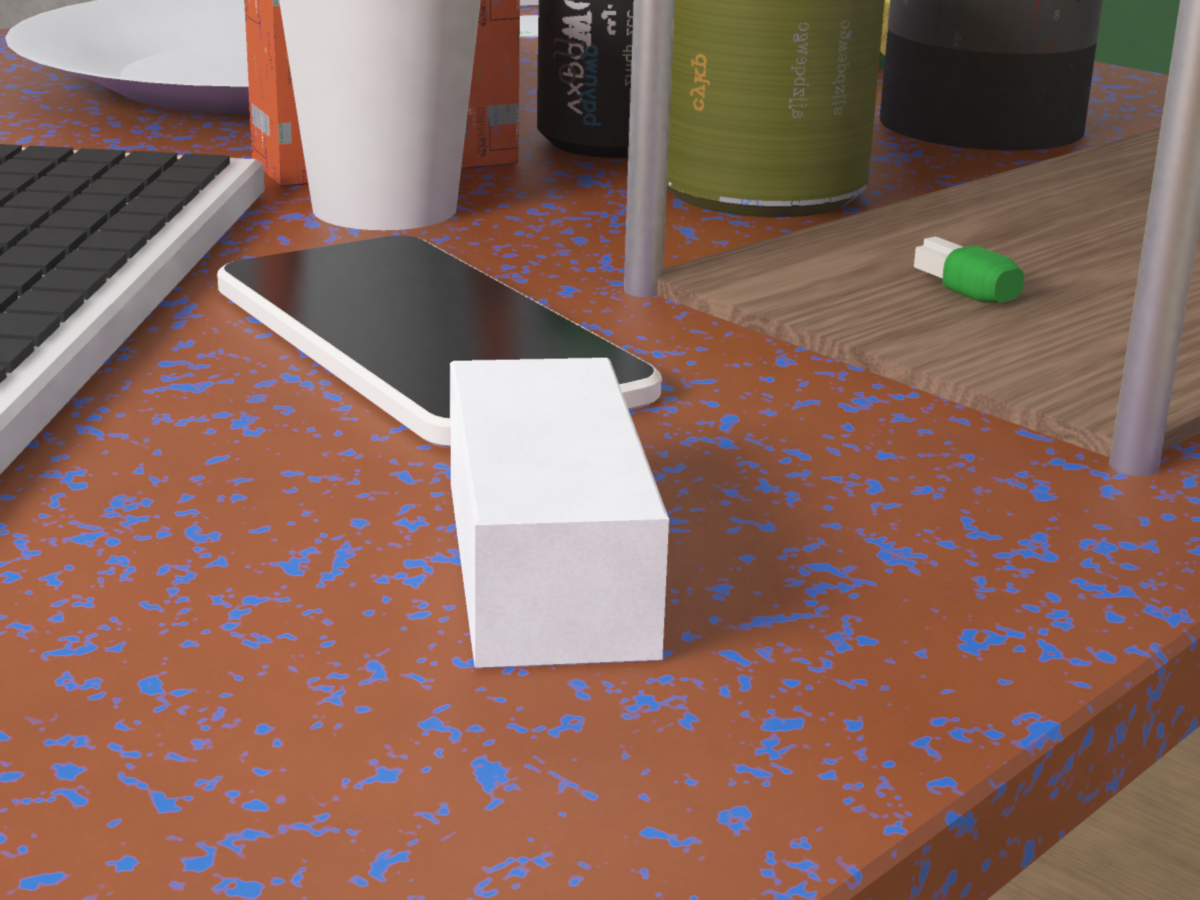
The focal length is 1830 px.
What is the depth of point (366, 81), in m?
0.605
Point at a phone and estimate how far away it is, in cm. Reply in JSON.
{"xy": [412, 323], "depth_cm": 52.4}
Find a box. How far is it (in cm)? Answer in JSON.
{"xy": [555, 515], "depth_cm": 35.5}
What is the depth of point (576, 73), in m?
0.713
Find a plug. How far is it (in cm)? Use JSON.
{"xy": [971, 270], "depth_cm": 55.8}
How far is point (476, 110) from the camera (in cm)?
70.0
